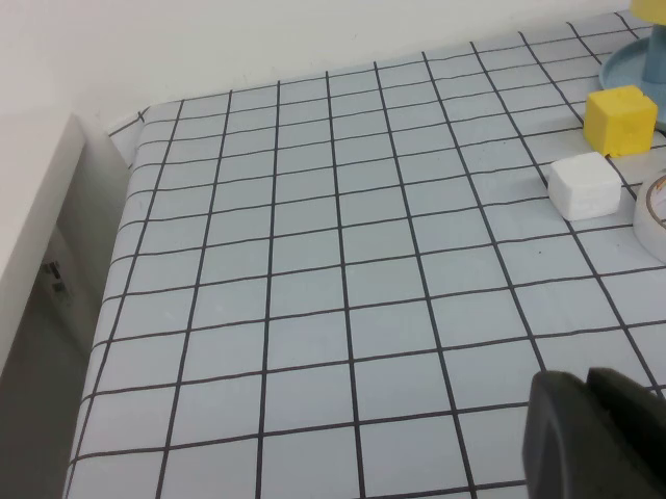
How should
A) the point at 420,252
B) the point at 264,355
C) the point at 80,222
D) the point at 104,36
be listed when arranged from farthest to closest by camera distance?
1. the point at 80,222
2. the point at 104,36
3. the point at 420,252
4. the point at 264,355

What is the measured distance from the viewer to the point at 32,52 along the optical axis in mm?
594

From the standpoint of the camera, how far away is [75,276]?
2.190 feet

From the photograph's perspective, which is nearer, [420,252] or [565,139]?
[420,252]

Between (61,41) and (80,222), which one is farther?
(80,222)

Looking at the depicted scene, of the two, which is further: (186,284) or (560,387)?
(186,284)

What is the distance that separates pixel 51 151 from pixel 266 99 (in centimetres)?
20.1

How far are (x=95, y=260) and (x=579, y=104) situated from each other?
1.727ft

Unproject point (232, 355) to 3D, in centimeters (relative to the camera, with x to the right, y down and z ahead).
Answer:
(-5.8, 5.7, 36.1)

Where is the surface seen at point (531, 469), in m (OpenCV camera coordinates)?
(0.035, 0.038, 0.113)

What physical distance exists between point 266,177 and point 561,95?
25.7 cm

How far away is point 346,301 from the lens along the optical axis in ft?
1.250

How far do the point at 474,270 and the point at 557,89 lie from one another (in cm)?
24.2

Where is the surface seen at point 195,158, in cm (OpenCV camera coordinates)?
(-11.9, -8.3, 54.2)

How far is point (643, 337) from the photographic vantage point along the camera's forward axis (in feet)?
1.081

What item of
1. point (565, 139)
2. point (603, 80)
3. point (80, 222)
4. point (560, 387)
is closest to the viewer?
point (560, 387)

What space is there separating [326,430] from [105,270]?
0.490 m

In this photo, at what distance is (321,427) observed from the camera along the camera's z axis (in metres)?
0.315

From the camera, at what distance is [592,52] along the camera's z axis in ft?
1.933

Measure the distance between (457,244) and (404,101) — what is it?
209 millimetres

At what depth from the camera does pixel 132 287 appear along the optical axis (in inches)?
16.55

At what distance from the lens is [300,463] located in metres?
0.301

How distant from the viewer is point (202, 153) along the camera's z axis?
1.800 ft
